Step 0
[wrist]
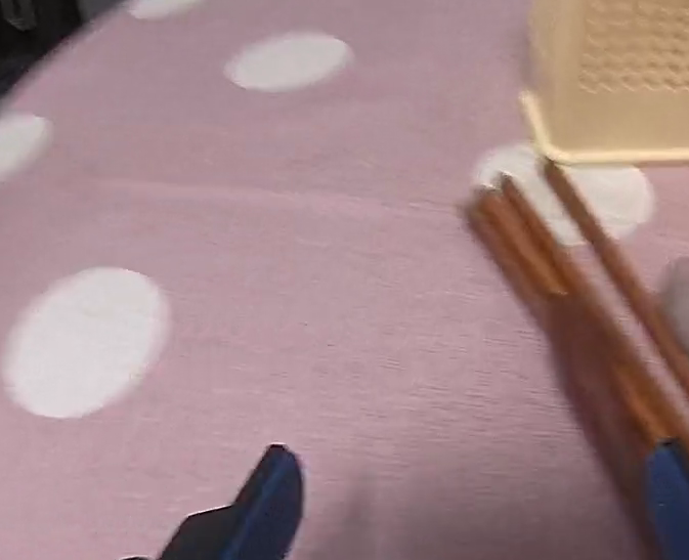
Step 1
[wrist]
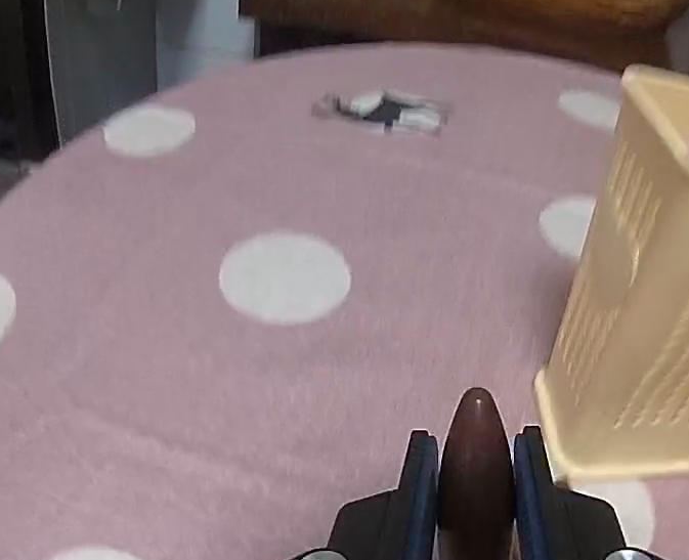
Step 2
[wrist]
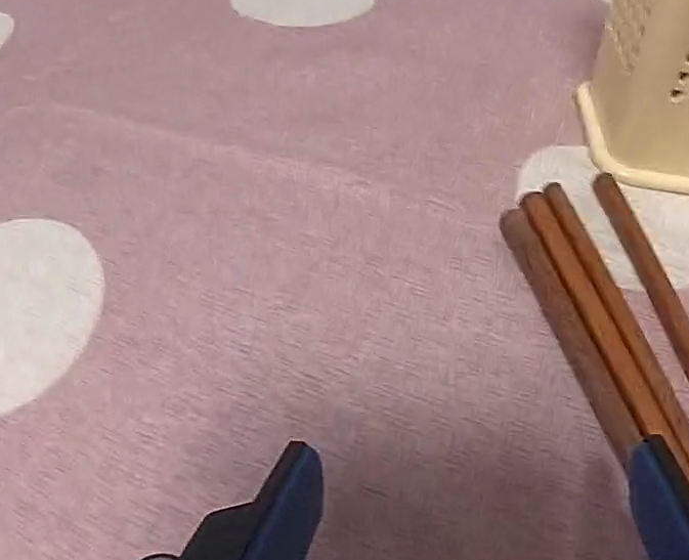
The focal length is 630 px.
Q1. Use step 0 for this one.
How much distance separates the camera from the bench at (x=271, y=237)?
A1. 9.6 inches

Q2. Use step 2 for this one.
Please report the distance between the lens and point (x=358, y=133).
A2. 8.3 inches

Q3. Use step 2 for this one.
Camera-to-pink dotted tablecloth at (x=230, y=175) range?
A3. 7.7 inches

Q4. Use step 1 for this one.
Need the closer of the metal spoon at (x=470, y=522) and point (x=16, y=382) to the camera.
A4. the metal spoon at (x=470, y=522)

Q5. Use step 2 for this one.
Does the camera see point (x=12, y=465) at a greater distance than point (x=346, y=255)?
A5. no

